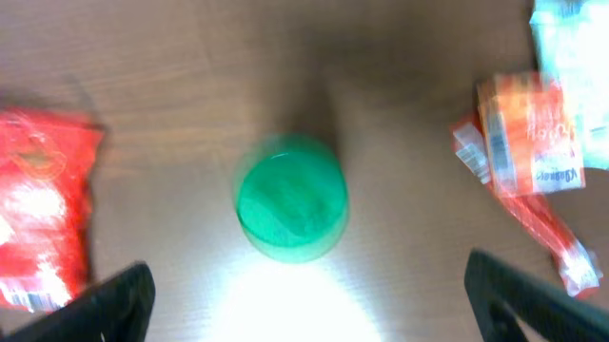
Q1. Would denying that the packet at (536, 160) is to the right of the red pouch at (49, 142) be a mistake?
A1. yes

Q2. From the camera's spot, on which side of the red pouch at (49, 142) should I tell someone to look for the packet at (536, 160), right or left?
A2. right

